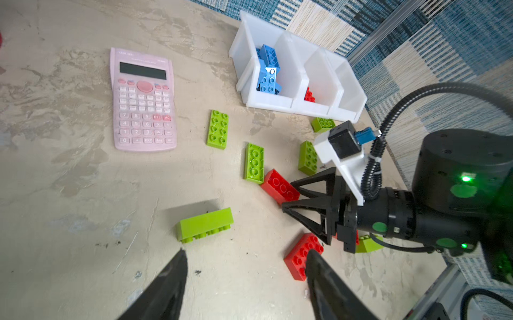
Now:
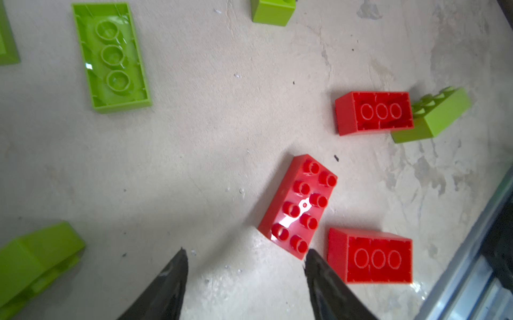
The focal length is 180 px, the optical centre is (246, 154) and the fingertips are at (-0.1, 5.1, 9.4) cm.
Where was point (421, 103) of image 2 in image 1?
[363, 235]
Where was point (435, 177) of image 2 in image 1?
[370, 284]
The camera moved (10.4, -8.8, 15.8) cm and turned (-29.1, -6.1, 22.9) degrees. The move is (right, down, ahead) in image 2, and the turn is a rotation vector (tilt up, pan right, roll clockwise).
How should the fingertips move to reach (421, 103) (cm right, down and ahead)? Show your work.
In image 1: (363, 235)
Lens distortion: small
With the camera's turn undone = (363, 235) rotated by (29.1, 6.1, -22.9) degrees = (394, 86)
Parallax in x = 394 - 421 = -27 px
Pixels from centre = 394 - 246 = 148 px
Depth = (focal length × move right - pixels from centre × move ahead) / parallax = (180 × 10.4 - 148 × 15.8) / (-27) = (1872 - 2338.4) / (-27) = -466.4 / (-27) = 17.3 cm
Right of the camera ≈ 16.9 cm
Down from the camera ≈ -4.6 cm
From the fingertips = (right, down, depth) - fingertips = (16.9, -4.6, 17.3) - (-0.1, 5.1, 9.4) = (17.0, -9.7, 7.9) cm
Between the fingers? no
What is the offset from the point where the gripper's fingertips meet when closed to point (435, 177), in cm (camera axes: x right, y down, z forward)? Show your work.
In image 1: (370, 284)
Lens distortion: small, but non-square pixels can throw off triangulation
Depth by eye ≈ 19.1 cm
Right of the camera ≈ 20.2 cm
Down from the camera ≈ 2.3 cm
From the fingertips = (right, down, depth) - fingertips = (20.2, 2.3, 19.1) - (-0.1, 5.1, 9.4) = (20.3, -2.8, 9.7) cm
Between the fingers? no
